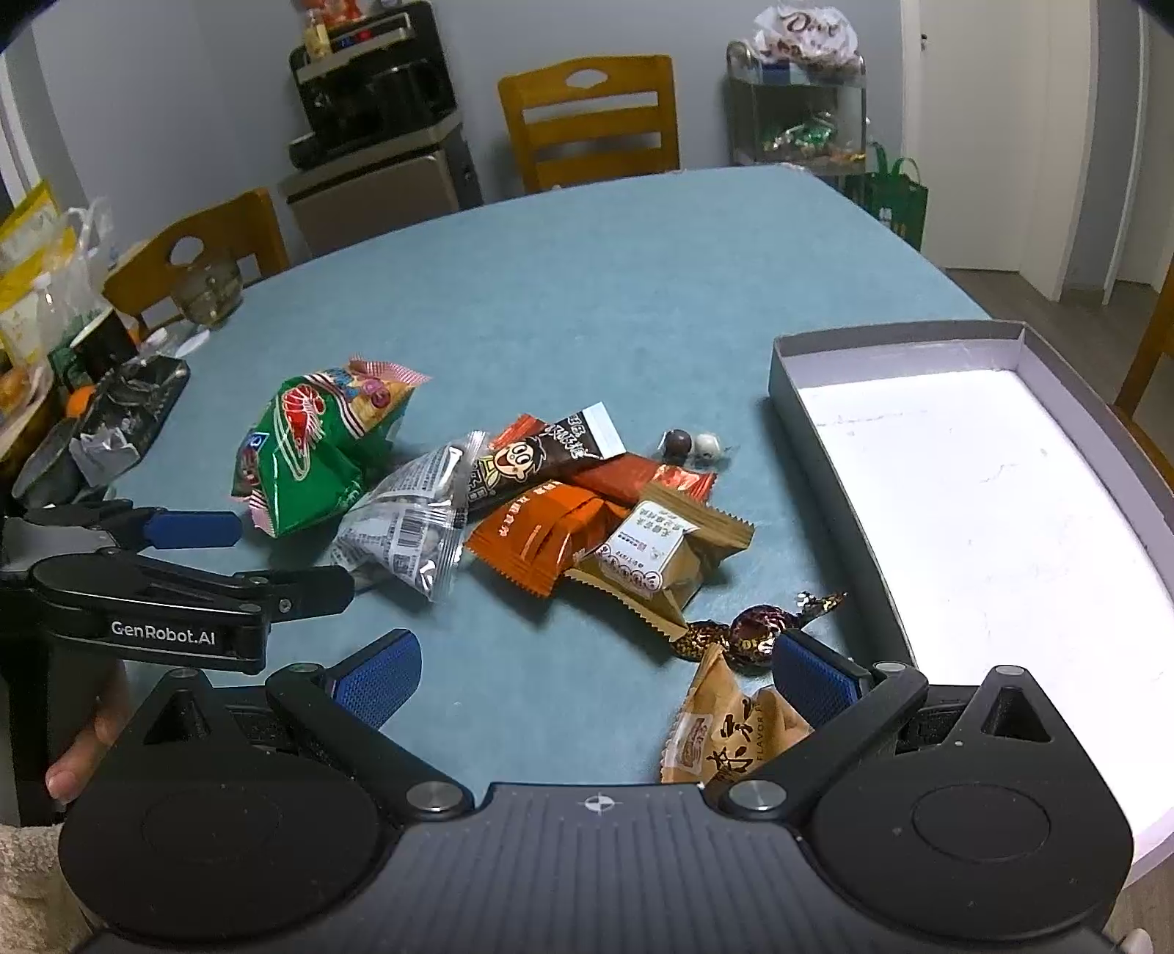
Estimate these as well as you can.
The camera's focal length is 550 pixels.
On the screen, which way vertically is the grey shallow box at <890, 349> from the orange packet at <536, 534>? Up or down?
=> Up
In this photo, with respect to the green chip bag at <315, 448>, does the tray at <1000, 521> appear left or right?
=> Right
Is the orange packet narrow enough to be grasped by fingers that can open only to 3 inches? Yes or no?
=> Yes
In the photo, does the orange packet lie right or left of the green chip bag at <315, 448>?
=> Right
